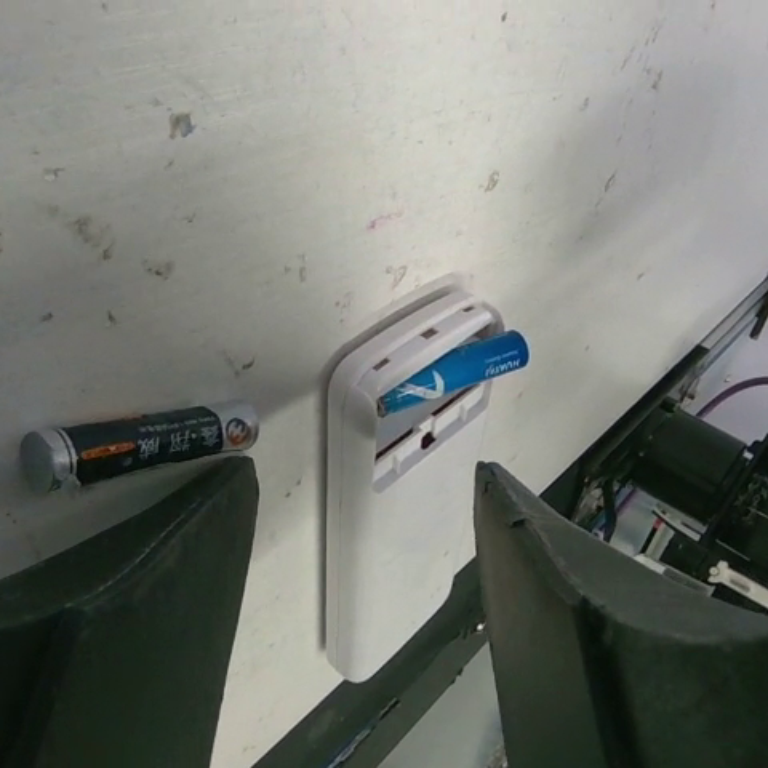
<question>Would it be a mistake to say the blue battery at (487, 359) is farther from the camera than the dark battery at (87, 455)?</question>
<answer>no</answer>
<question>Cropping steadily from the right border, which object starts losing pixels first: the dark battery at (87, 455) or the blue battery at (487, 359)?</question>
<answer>the blue battery</answer>
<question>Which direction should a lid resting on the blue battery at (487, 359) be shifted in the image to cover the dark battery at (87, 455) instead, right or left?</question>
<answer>left</answer>
